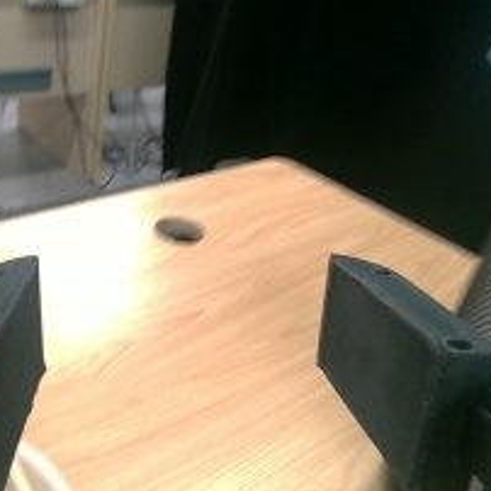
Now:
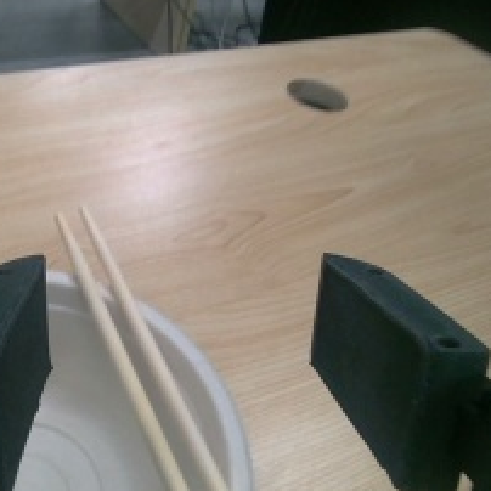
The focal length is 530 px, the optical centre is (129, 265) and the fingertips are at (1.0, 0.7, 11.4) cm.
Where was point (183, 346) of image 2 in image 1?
[46, 471]
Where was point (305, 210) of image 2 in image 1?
[164, 333]
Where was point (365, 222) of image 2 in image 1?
[213, 337]
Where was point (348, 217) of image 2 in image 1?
[199, 335]
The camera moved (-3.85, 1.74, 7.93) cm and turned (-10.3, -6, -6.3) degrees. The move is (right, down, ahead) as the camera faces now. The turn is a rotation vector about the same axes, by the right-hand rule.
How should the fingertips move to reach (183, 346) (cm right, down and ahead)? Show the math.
Same point in image 1: (46, 471)
Lens distortion: small
Corrected for the turn = (46, 471) rotated by (10.3, 6, 6.3) degrees = (89, 359)
Disparity in x = 89 − 183 = -94 px
Pixels from centre = 89 − 129 = -40 px
Depth = (focal length × move right − pixels from centre × move ahead) ÷ disparity = (530 × (-3.85) − (-40) × 7.93) ÷ (-94) = (-2040.5 − (-317.2)) ÷ (-94) = -1723.3 ÷ (-94) = 18.3 cm
Right of the camera = (x − centre x) × depth ÷ focal length = (183 − 129) × 18.3 ÷ 530 = 1.9 cm
Down from the camera = (y − centre y) × depth ÷ focal length = (346 − 265) × 18.3 ÷ 530 = 2.8 cm
From the fingertips = (right, down, depth) − fingertips = (1.9, 2.8, 18.3) − (1.0, 0.7, 11.4) = (0.9, 2.1, 6.9) cm
Is that point where the fingertips would close? no
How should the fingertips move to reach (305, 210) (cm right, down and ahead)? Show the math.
Same point in image 1: (164, 333)
Lens distortion: small
Corrected for the turn = (164, 333) rotated by (10.3, 6, 6.3) degrees = (217, 244)
Disparity in x = 217 − 305 = -88 px
Pixels from centre = 217 − 129 = 88 px
Depth = (focal length × move right − pixels from centre × move ahead) ÷ disparity = (530 × (-3.85) − 88 × 7.93) ÷ (-88) = (-2040.5 − 697.84) ÷ (-88) = -2738.34 ÷ (-88) = 31.1 cm
Right of the camera = (x − centre x) × depth ÷ focal length = (305 − 129) × 31.1 ÷ 530 = 10.3 cm
Down from the camera = (y − centre y) × depth ÷ focal length = (210 − 265) × 31.1 ÷ 530 = -3.2 cm
From the fingertips = (right, down, depth) − fingertips = (10.3, -3.2, 31.1) − (1.0, 0.7, 11.4) = (9.3, -3.9, 19.7) cm
Is that point where the fingertips would close? no
